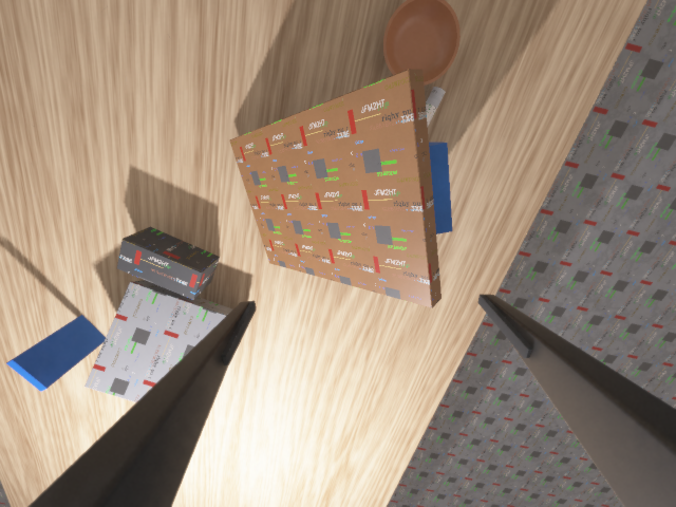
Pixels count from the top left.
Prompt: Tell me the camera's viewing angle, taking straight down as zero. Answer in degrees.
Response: approx. 22 degrees

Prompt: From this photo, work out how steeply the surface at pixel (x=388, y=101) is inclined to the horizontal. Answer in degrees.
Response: approx. 42 degrees

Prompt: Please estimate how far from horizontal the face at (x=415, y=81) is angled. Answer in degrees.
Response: approx. 48 degrees

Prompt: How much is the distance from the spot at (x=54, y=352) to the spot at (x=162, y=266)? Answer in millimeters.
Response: approx. 228 millimetres

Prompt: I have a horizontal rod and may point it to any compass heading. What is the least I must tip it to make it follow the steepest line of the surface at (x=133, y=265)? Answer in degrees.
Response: approx. 0 degrees

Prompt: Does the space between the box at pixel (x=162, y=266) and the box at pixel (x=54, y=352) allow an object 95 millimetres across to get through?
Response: yes

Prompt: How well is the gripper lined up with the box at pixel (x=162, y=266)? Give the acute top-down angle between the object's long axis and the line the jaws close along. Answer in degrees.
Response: approx. 28 degrees

